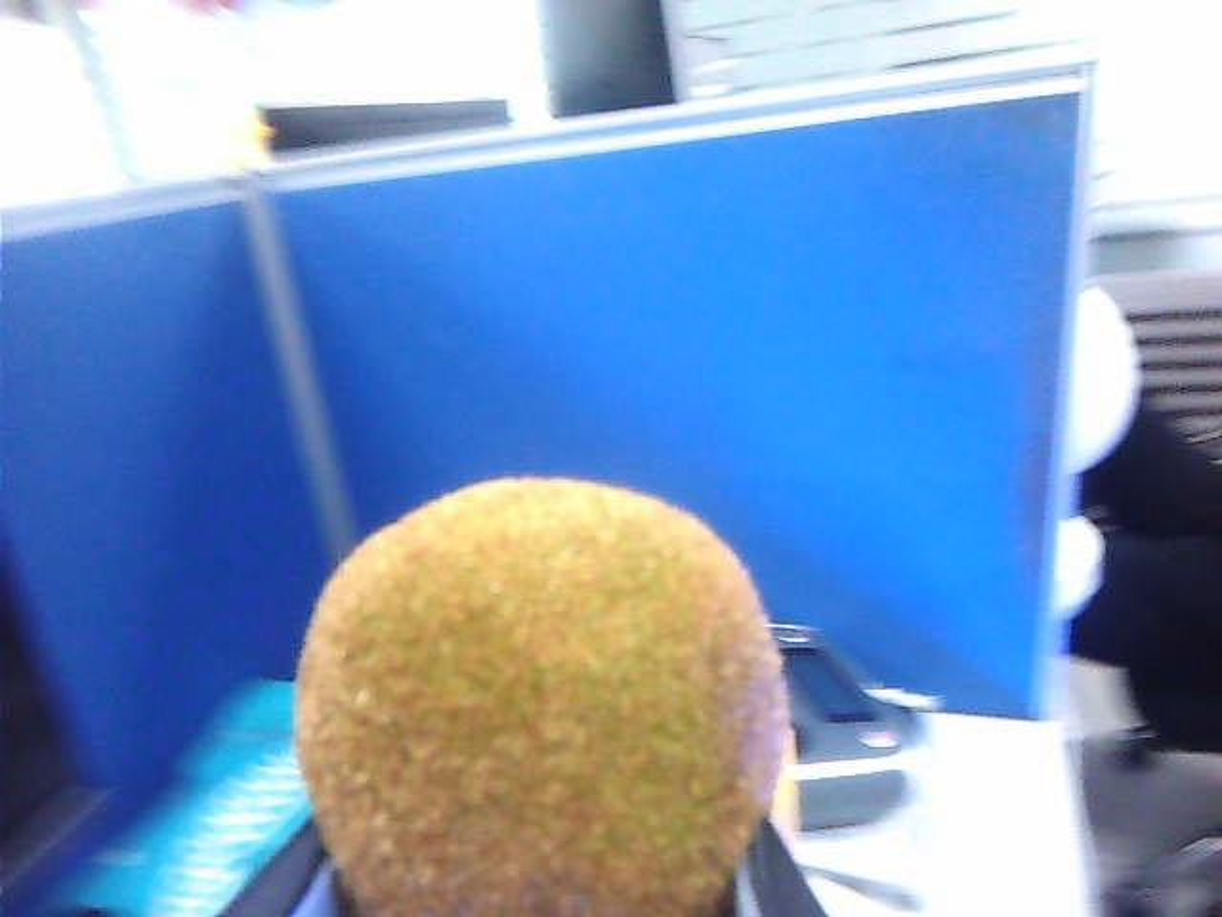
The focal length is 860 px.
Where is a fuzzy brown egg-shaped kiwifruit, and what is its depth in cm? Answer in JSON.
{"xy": [541, 700], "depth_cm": 7.5}
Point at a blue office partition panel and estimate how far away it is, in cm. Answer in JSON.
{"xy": [690, 362], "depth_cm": 61.3}
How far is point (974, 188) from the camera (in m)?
0.506
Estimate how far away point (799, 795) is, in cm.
52.4
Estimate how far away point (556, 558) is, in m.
0.081
